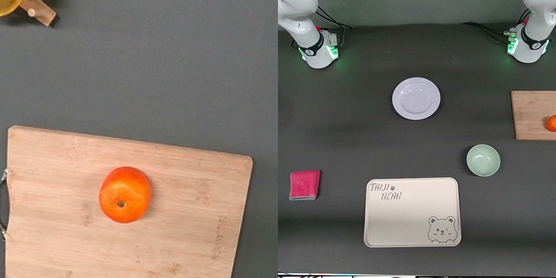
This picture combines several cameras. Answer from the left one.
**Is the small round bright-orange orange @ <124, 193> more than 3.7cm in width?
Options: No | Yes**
Yes

